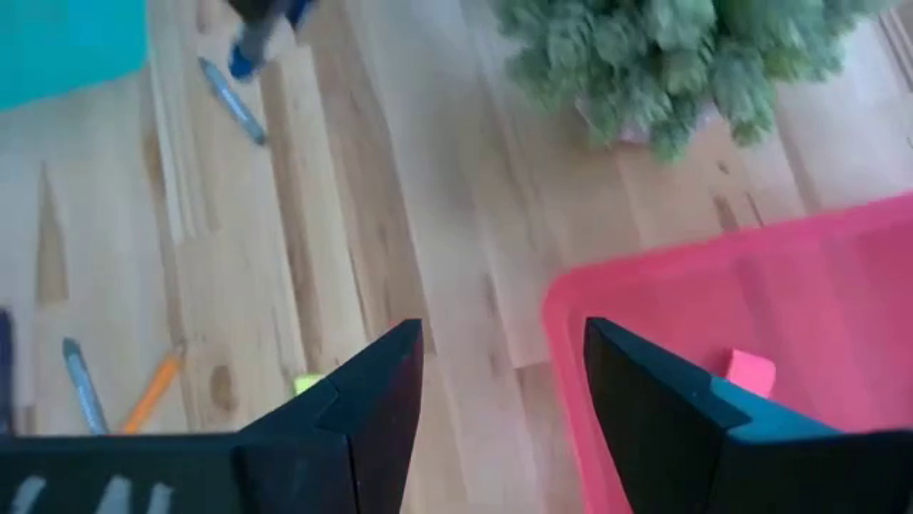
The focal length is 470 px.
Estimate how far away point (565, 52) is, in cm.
18.4
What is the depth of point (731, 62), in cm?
17.1
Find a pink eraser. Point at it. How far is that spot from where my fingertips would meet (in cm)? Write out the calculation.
Where the fingertips would meet: pixel (508, 337), depth ≈ 10.9 cm
Pink eraser: pixel (745, 373), depth ≈ 24.7 cm
Ahead = object depth − fingertip depth = 24.7 − 10.9 = 13.8 cm
Right of the fingertips ≈ 14.1 cm
Down from the fingertips ≈ 4.3 cm
Straight-line distance = √(ahead² + right² + down²) = √(13.8² + 14.1² + 4.3²) = 20.2 cm
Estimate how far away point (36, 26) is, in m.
0.29
